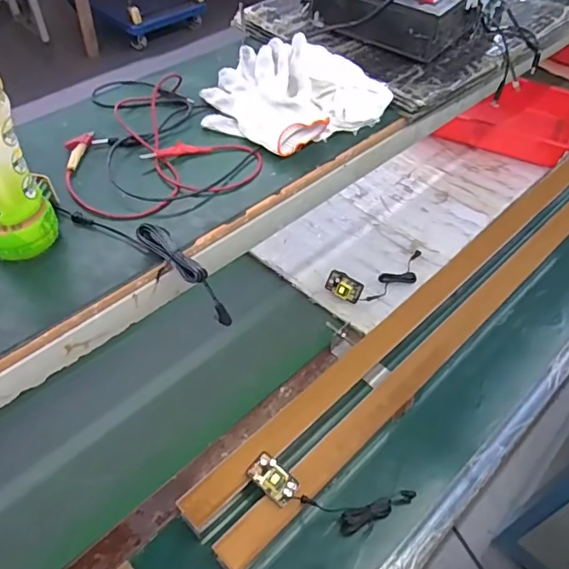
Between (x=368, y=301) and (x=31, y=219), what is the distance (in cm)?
69.4

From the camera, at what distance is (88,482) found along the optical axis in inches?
32.47

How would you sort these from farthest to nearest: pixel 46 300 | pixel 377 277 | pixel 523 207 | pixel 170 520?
1. pixel 523 207
2. pixel 377 277
3. pixel 170 520
4. pixel 46 300

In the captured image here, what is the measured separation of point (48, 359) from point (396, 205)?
3.213 feet

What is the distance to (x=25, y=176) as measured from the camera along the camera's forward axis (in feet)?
1.45

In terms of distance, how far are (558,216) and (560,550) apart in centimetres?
82.9

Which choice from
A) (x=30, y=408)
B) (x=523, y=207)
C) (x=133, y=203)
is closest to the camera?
(x=133, y=203)

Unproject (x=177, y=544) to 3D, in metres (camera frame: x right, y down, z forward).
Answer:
(-0.156, 0.379, 0.746)

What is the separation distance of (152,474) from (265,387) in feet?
0.78

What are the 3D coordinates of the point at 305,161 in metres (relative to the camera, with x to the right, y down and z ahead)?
(0.025, -0.146, 0.606)

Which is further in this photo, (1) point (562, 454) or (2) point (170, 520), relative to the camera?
(1) point (562, 454)

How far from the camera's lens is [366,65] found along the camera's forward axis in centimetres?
71.5

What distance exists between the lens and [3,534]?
29.35 inches

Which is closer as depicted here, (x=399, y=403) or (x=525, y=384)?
(x=399, y=403)

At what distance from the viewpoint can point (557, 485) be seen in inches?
48.36

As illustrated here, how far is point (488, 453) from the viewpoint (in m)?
0.83

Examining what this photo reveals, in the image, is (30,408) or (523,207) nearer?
(30,408)

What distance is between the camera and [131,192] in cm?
55.6

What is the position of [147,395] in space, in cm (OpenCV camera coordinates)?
(-24.9, 20.2, 93.1)

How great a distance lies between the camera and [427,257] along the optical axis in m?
1.11

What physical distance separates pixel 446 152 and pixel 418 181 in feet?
0.50

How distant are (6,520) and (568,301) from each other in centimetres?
110.1

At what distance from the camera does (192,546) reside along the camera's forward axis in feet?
2.44
